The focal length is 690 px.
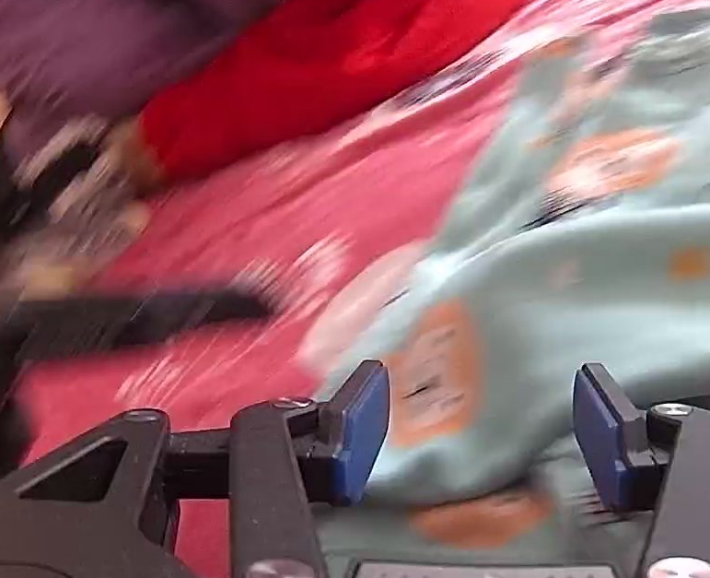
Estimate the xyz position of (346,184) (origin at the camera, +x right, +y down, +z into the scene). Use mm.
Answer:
(-7, -82, 542)

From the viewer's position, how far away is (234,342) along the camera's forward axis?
0.435 meters

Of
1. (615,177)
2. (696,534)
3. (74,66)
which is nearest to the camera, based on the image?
(696,534)

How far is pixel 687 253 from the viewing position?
0.213m

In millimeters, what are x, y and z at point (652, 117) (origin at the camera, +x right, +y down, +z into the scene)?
(156, -90, 330)

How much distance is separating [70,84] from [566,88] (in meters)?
0.675

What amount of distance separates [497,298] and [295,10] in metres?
0.586

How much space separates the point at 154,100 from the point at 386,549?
727mm

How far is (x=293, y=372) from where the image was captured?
37.0cm

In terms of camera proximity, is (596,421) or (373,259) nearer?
(596,421)

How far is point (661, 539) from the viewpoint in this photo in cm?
6.3

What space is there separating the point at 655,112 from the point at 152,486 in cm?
33.4

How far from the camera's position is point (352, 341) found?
35.9 centimetres

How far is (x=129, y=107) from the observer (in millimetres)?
848

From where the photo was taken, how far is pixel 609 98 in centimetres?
36.1

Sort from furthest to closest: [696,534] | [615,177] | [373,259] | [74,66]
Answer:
[74,66] > [373,259] > [615,177] > [696,534]

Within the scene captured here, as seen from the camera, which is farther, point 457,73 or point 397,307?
point 457,73

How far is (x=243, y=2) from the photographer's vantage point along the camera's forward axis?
78.1 cm

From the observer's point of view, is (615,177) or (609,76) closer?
(615,177)

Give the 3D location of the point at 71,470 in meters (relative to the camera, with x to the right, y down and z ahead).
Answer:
(-0.038, 0.024, 0.083)

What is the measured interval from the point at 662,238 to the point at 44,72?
844 millimetres

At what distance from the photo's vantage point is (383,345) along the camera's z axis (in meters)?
0.318

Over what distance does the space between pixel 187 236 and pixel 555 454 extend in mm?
527
